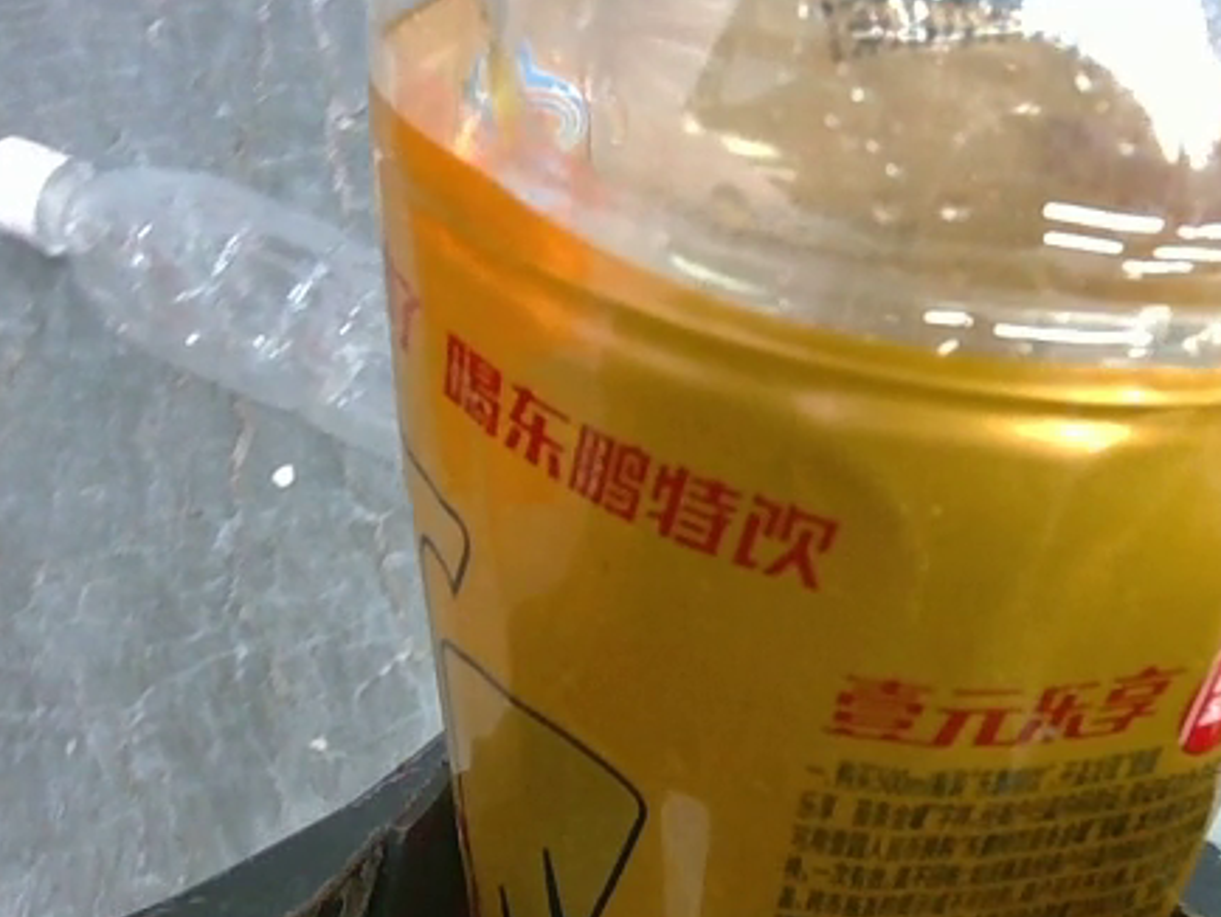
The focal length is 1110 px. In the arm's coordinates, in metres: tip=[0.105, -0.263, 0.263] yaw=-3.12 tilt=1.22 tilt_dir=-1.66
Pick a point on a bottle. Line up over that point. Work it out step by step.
Bottle: pixel (223, 282)
Where the gripper would land: (753, 742)
Error right in the picture: about -0.125 m
Error up in the picture: about 0.189 m
Picture right, in the arm's axes = (cos(yaw), sin(yaw)) = (cos(-3.12), sin(-3.12)) = (-1.000, -0.022)
Picture up, in the arm's axes = (-sin(yaw), cos(yaw)) = (0.022, -1.000)
Move = error right * picture right + error up * picture up = -0.125 * (-1.000, -0.022) + 0.189 * (0.022, -1.000) = (0.129, -0.186) m
Target = tip + move = (0.105, -0.263) + (0.129, -0.186) = (0.234, -0.449) m
Length of the move = sqrt(0.129^2 + (-0.186)^2) = 0.226 m
Already lined up (within 0.02 m)? 0.226 >= 0.02, so no
